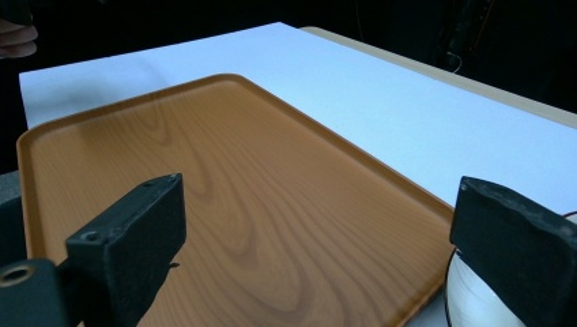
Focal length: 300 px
Operator: ok so the tray at (x=225, y=184) and the white saucer at (x=468, y=301), which one is further away from the camera in this shot
A: the white saucer
B: the tray
Robot: B
Operator: What is the depth value of the point at (x=294, y=309)?
A: 17.8 centimeters
B: 9.7 centimeters
C: 59.7 centimeters
D: 32.6 centimeters
Robot: A
Operator: distance camera the point at (x=34, y=235)
A: 5.0 centimeters
B: 10.4 centimeters
C: 2.4 centimeters
D: 21.7 centimeters
Robot: D
Operator: How far away does the point at (x=240, y=83) sit from the point where this was shot?
A: 41.8 centimeters
B: 14.1 centimeters
C: 24.2 centimeters
D: 8.2 centimeters
Robot: A
Operator: Which one is deeper in the image, the point at (x=525, y=299) or the point at (x=41, y=230)?
A: the point at (x=525, y=299)
B: the point at (x=41, y=230)
Robot: B
Operator: Distance of the point at (x=294, y=309) relative to the point at (x=525, y=299)?
A: 13.4 centimeters
B: 2.8 centimeters
C: 6.2 centimeters
D: 1.3 centimeters
Robot: A
Operator: Checking: how far is the point at (x=208, y=281) from my camera right now?
A: 19.4 centimeters
B: 28.6 centimeters
Robot: A
